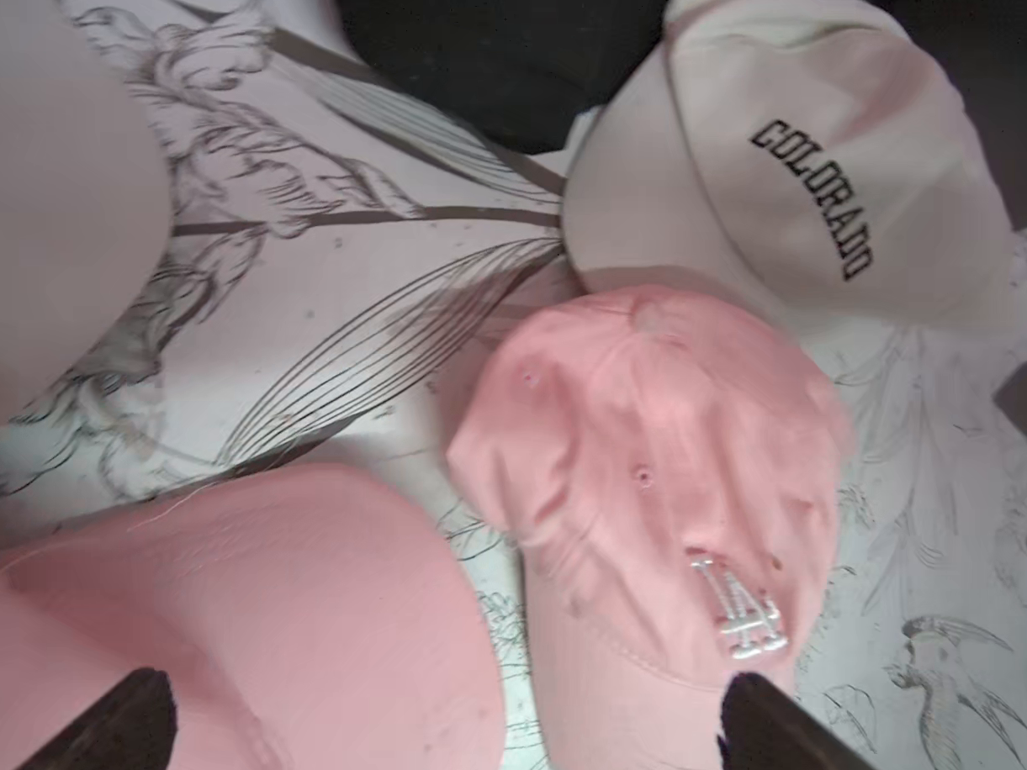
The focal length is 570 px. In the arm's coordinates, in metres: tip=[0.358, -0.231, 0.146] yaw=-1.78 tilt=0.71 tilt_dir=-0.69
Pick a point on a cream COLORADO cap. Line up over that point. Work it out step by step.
Cream COLORADO cap: at (786, 178)
Where the gripper would land: (338, 590)
Gap right in the picture: about 0.200 m
Gap up in the picture: about 0.162 m
Picture right, in the arm's axes = (cos(yaw), sin(yaw)) = (cos(-1.78), sin(-1.78)) = (-0.208, -0.978)
Picture up, in the arm's axes = (-sin(yaw), cos(yaw)) = (0.978, -0.208)
Move = gap right * picture right + gap up * picture up = 0.200 * (-0.208, -0.978) + 0.162 * (0.978, -0.208) = (0.117, -0.229) m
Goal = tip + move = (0.358, -0.231) + (0.117, -0.229) = (0.475, -0.460) m
Distance to move = sqrt(0.117^2 + (-0.229)^2) = 0.257 m
Lined up already (within 0.02 m)? 0.257 >= 0.02, so no
